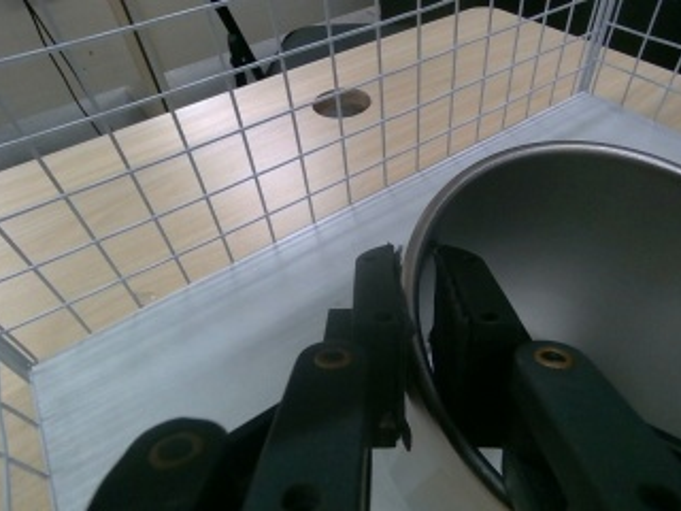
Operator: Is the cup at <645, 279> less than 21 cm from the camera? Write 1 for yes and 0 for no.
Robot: 1
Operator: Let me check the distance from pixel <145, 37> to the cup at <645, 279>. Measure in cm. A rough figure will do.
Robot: ~163 cm
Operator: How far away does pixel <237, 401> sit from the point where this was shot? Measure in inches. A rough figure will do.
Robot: Roughly 8 in.
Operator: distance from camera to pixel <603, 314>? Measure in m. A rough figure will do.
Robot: It's roughly 0.16 m from the lens.
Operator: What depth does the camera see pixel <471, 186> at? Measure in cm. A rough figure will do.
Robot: The depth is 14 cm.
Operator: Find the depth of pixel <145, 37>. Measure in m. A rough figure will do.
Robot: Maybe 1.46 m.
